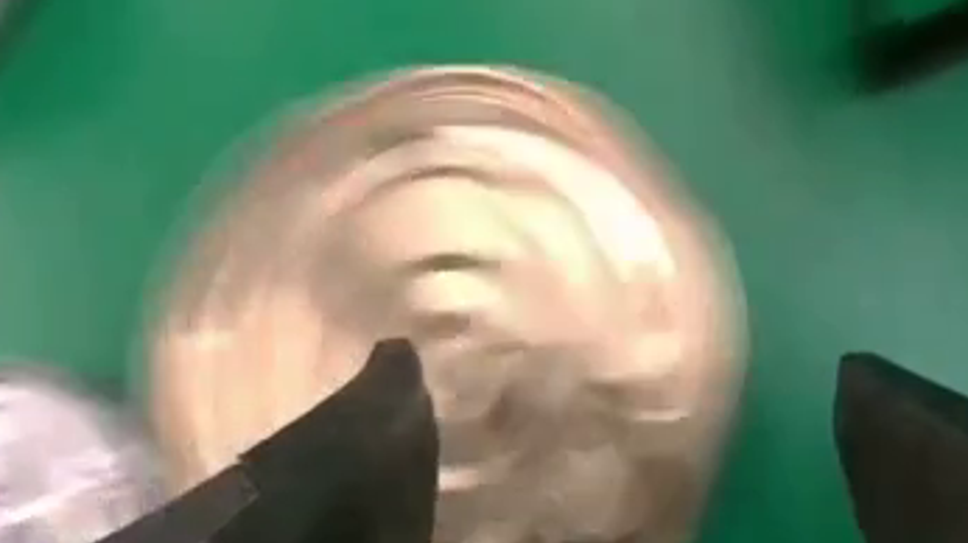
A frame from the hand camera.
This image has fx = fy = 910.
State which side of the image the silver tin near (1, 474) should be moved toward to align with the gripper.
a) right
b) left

a

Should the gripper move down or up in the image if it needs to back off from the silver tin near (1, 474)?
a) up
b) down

a

